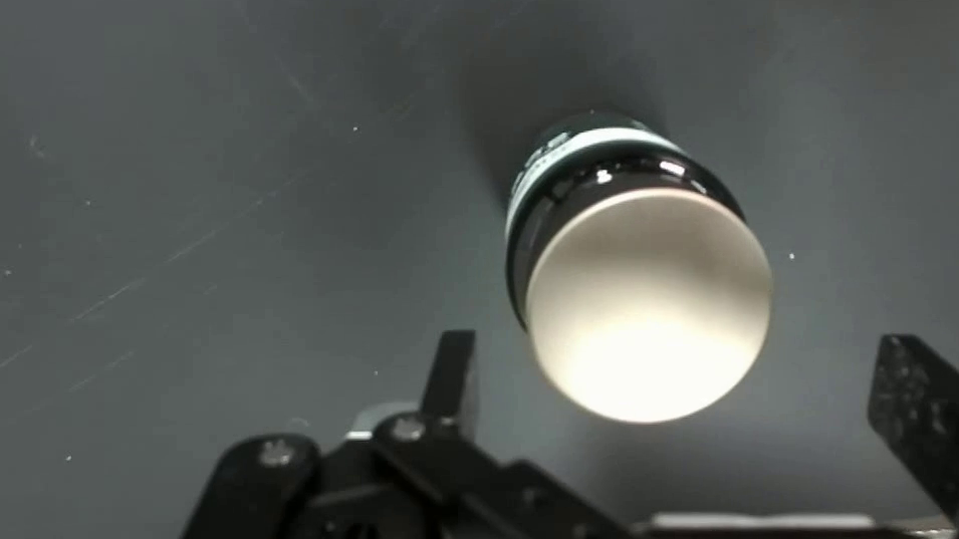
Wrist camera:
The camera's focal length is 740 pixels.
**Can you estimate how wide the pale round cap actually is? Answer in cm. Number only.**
5.2

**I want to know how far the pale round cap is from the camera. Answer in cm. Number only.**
15.7

